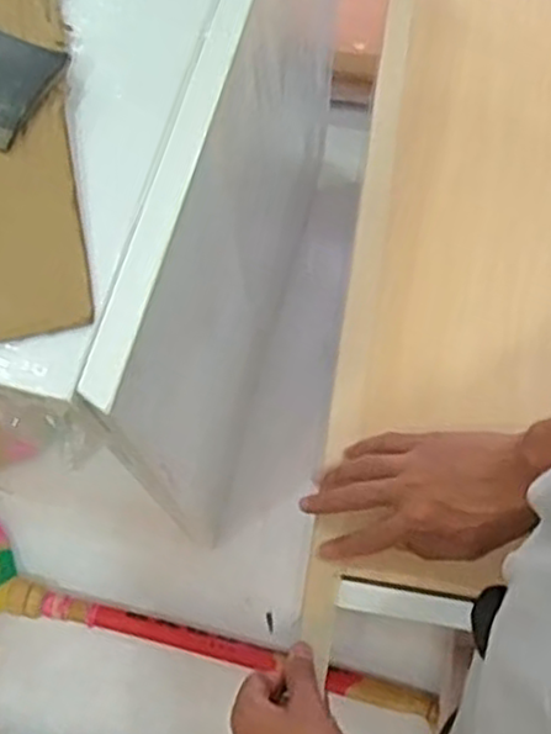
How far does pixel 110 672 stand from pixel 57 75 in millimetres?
756

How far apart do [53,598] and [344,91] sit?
78.7 cm

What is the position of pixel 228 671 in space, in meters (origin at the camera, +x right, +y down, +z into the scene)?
(-0.055, 0.352, 0.983)

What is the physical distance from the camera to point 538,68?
78.4 centimetres

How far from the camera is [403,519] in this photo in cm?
60.4

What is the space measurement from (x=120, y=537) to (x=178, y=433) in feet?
0.479

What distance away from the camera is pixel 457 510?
0.585 m

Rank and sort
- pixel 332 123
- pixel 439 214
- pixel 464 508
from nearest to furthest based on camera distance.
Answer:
pixel 464 508 → pixel 439 214 → pixel 332 123

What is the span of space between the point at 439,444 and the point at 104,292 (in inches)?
12.20

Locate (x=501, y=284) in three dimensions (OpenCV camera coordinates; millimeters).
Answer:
(198, -73, 721)

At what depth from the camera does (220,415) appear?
3.466 ft

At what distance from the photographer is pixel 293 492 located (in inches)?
41.75

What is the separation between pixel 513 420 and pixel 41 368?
1.323 feet

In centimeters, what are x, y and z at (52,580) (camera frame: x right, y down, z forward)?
(-27.4, 26.0, 102.4)

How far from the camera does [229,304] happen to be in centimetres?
104.2

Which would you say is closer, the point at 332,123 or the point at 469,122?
the point at 469,122

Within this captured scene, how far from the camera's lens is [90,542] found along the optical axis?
3.403ft

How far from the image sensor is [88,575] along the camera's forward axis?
1.033m

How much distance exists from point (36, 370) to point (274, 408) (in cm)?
66.9

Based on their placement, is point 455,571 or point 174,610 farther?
point 174,610

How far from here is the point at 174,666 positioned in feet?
3.243

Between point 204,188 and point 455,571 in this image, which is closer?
point 455,571

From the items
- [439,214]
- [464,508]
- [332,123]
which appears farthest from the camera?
[332,123]
